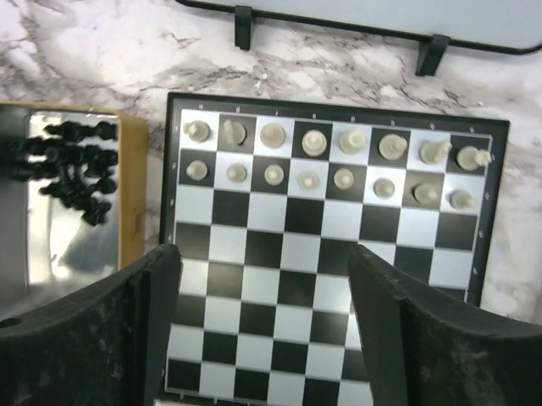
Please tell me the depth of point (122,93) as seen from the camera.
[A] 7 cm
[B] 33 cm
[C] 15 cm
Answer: [B] 33 cm
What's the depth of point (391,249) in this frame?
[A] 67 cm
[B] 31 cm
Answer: [B] 31 cm
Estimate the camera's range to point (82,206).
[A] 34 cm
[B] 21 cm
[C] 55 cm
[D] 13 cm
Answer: [A] 34 cm
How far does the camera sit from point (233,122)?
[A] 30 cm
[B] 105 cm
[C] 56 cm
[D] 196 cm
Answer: [A] 30 cm
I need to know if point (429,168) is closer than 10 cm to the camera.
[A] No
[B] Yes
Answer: [A] No
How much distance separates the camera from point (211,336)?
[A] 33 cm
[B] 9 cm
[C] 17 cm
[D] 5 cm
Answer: [A] 33 cm
